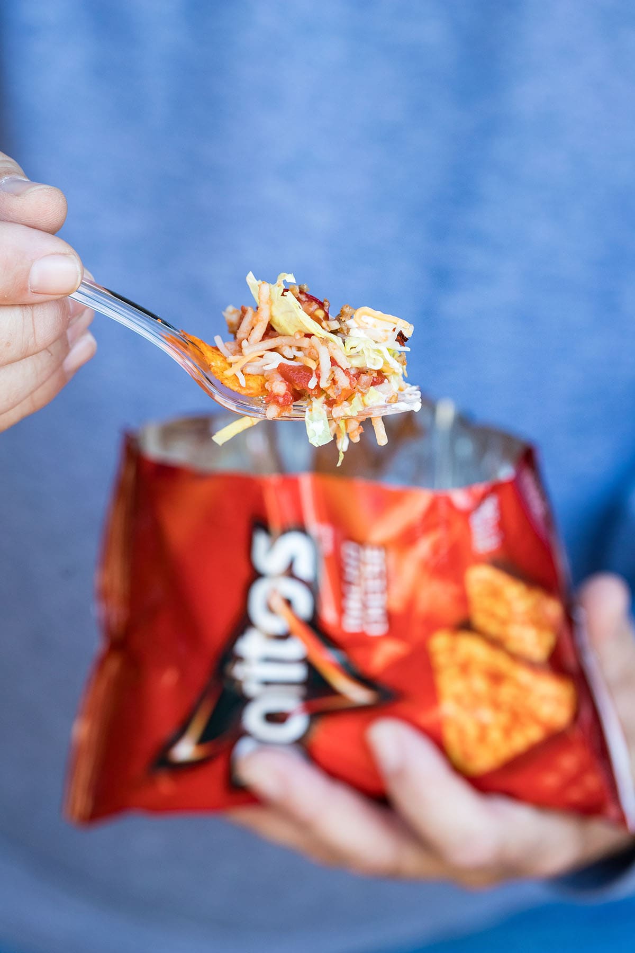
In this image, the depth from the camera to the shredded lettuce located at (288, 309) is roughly thirty centimetres.
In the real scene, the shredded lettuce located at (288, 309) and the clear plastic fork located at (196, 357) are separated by three centimetres, point to point.
